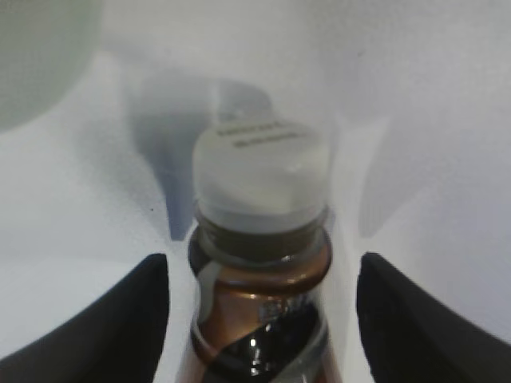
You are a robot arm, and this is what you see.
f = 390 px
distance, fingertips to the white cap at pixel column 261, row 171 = 4.9 cm
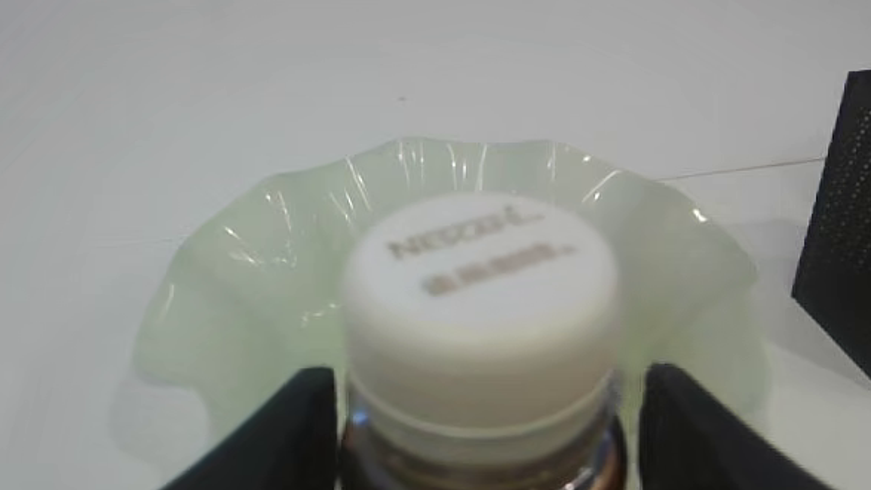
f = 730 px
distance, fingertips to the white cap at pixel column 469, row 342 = 4.5 cm
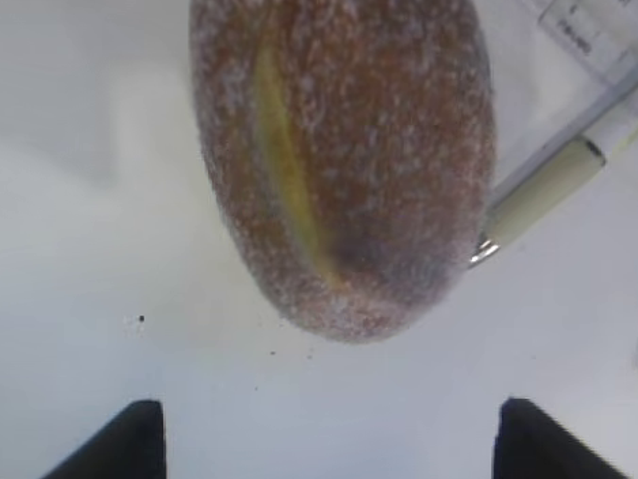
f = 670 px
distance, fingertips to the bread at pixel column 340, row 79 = 6.6 cm
